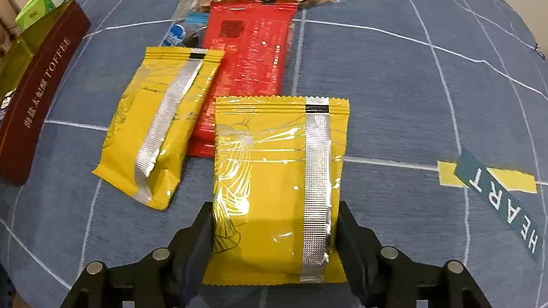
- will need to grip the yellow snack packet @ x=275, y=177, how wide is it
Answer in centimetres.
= 6.0
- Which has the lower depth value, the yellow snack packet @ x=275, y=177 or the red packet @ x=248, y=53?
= yellow snack packet
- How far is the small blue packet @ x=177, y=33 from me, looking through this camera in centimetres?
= 15.3
